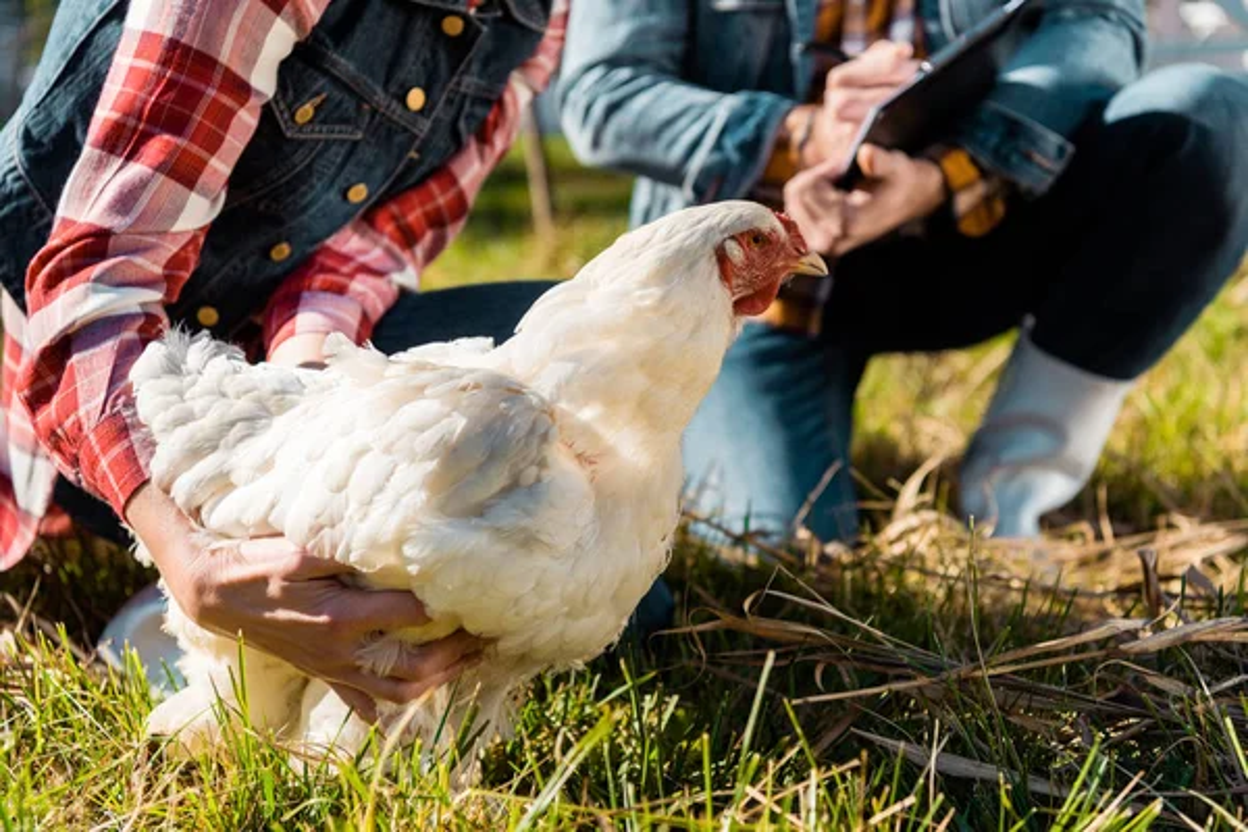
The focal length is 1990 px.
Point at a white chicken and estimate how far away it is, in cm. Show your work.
Pixel: (462, 471)
Endpoints: (169, 627), (824, 271)
Span in the image = sqrt((824 - 169)^2 + (627 - 271)^2) = 745 px
Physical span: about 46.6 cm
Depth = focal length * physical span / span in the image = 1990 * 46.6 / 745 = 124.5 cm
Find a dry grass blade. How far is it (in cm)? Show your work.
Pixel: (959, 764)
Endpoints: (851, 731), (1068, 793)
Span in the image = sqrt((1068 - 851)^2 + (793 - 731)^2) = 226 px
Physical span: about 14.3 cm
Depth = focal length * physical span / span in the image = 1990 * 14.3 / 226 = 125.9 cm
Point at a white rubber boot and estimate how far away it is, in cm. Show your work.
Pixel: (1036, 442)
Endpoints: (989, 523), (1078, 369)
Span in the image = sqrt((1078 - 989)^2 + (523 - 369)^2) = 178 px
Physical span: about 17.3 cm
Depth = focal length * physical span / span in the image = 1990 * 17.3 / 178 = 193.4 cm
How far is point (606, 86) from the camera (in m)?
1.886
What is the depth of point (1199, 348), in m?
2.459
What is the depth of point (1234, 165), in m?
1.801
